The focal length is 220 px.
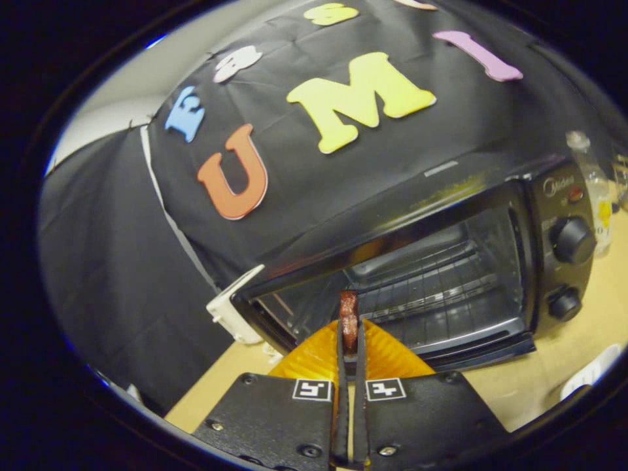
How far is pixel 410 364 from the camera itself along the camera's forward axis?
74 millimetres

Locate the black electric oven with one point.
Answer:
(450, 262)

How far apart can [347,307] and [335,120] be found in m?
0.524

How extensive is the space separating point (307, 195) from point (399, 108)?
14.37 inches

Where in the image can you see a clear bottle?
[596,189]

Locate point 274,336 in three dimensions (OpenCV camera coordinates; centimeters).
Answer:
(-5.2, 13.6, 22.2)

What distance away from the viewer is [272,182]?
0.595 meters

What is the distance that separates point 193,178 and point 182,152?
149mm

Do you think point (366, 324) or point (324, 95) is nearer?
point (366, 324)

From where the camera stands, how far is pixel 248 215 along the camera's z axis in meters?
0.648

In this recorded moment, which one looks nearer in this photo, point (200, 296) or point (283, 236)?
point (283, 236)

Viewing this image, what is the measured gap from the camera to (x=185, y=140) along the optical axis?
0.622 meters

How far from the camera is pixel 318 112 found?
484 millimetres

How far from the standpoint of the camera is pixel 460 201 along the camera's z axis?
0.347ft

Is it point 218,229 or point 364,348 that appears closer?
point 364,348

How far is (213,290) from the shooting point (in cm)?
73.3

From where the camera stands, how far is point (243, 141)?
22.66 inches

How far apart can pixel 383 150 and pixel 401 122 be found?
0.334 ft

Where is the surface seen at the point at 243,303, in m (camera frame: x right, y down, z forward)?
(-0.082, 0.085, 0.218)

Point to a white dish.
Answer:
(591, 373)
